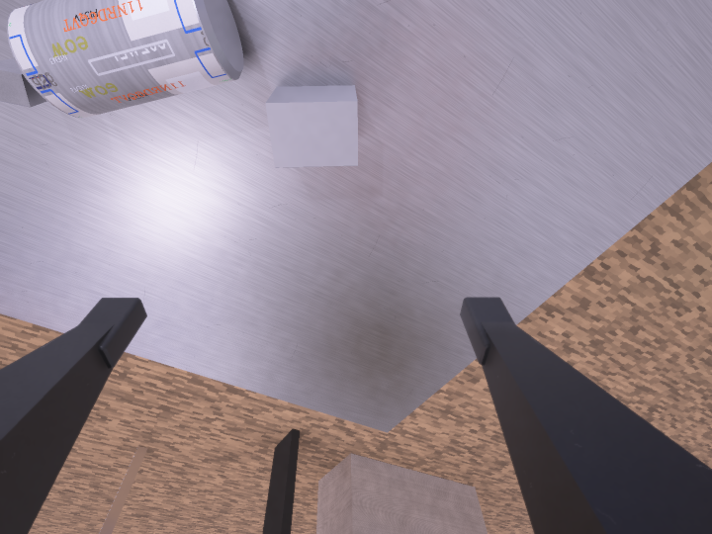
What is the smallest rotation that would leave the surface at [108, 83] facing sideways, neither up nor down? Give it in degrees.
Roughly 63°
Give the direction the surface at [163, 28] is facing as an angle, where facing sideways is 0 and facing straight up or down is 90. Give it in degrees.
Roughly 82°
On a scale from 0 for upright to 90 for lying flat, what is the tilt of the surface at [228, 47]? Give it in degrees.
Roughly 0°
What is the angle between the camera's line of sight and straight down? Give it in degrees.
Roughly 37°
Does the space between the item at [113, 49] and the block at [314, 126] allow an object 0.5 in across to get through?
Yes
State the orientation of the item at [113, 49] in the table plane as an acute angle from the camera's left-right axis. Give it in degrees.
Roughly 12°
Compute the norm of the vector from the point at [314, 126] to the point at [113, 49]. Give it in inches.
Roughly 4.9 in
